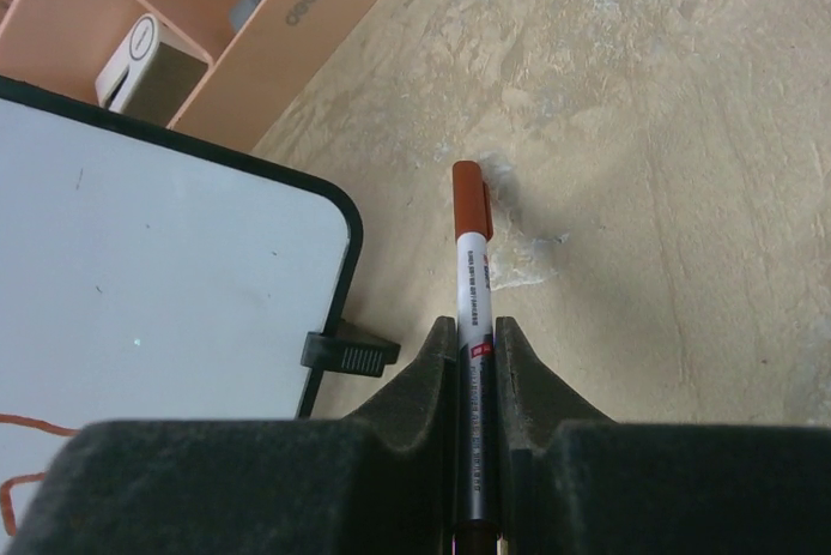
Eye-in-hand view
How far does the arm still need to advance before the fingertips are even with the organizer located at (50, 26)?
156mm from the fingertips.
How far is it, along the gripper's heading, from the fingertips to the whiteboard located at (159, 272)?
Looks like 26mm.
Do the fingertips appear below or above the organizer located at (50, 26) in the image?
In the image, the fingertips are below the organizer located at (50, 26).
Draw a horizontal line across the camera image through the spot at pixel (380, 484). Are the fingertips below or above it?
The fingertips appear above the spot at pixel (380, 484) in the camera image.
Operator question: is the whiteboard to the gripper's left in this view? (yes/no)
yes
